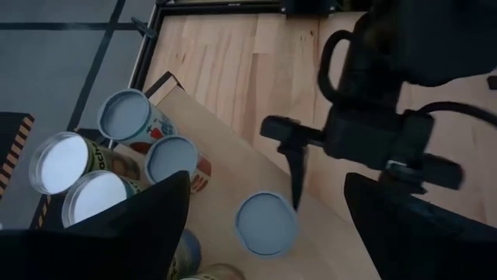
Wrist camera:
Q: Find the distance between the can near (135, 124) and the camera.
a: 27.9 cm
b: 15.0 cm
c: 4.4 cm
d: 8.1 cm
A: a: 27.9 cm
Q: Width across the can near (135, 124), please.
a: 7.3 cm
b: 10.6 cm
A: a: 7.3 cm
